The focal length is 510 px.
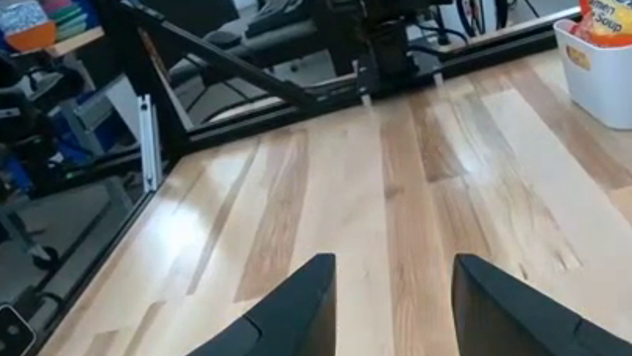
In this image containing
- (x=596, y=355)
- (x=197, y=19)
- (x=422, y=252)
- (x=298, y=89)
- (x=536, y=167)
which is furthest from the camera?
(x=197, y=19)

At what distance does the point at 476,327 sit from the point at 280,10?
1.40 metres

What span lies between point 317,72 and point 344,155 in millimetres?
791

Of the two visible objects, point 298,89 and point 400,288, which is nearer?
point 400,288

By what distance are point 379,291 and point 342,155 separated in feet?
0.79

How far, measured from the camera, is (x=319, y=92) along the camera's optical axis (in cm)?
74.0

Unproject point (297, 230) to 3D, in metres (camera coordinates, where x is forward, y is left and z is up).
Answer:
(0.465, 0.016, -0.048)

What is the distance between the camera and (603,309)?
10.92 inches

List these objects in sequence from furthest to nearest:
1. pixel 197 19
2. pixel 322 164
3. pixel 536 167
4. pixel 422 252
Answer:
pixel 197 19 → pixel 322 164 → pixel 536 167 → pixel 422 252

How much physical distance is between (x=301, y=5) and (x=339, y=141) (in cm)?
82.4

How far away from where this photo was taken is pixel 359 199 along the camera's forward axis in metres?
0.48

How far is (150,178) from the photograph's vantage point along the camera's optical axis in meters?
0.70

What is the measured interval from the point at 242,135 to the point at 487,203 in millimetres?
417

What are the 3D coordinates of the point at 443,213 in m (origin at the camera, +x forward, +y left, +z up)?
(0.414, -0.107, -0.029)

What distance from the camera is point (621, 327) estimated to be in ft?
0.87

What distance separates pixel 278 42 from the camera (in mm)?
1321

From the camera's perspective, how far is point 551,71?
0.58 meters

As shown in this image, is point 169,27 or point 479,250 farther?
point 169,27

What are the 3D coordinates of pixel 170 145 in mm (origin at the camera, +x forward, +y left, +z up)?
(788, 220, 48)

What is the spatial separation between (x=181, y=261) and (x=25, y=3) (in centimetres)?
226.2

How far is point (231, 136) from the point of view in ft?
2.42

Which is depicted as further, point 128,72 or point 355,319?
point 128,72

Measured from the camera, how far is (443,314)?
0.32 m
